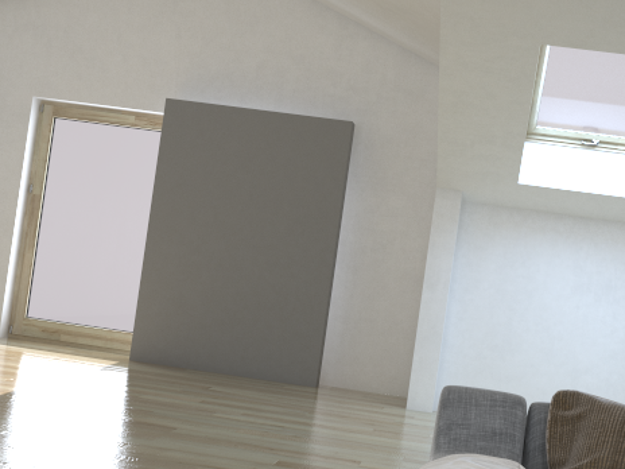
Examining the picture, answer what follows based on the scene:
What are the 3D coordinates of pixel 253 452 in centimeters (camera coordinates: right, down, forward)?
(-29, 108, 593)

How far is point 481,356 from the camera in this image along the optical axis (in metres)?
9.23

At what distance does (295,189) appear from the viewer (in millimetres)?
10054

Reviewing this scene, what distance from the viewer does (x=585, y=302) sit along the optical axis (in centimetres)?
914

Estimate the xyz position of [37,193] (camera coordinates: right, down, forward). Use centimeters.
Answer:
(-246, -36, 1091)

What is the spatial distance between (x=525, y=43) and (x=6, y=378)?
3880 millimetres

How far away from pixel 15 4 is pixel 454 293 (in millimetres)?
4748

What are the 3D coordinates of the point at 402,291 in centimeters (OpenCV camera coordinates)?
(77, 49, 1019)

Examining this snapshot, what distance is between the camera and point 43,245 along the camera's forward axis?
429 inches

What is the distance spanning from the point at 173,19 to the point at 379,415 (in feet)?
13.8

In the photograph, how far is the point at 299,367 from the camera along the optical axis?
9.97 metres

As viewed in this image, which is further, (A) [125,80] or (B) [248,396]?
(A) [125,80]

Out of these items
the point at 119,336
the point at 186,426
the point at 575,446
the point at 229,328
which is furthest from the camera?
the point at 119,336

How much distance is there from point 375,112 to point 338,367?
2.21 metres

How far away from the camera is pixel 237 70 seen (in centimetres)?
1051

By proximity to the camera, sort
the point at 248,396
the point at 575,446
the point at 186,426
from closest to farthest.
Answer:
the point at 575,446
the point at 186,426
the point at 248,396

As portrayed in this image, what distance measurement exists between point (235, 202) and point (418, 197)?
156 cm

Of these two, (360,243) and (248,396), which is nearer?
(248,396)

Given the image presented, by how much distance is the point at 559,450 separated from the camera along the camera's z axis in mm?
2613

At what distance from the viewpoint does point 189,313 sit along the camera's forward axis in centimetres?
1013

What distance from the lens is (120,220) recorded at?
10810 millimetres

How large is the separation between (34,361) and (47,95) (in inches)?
111

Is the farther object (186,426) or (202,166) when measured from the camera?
(202,166)
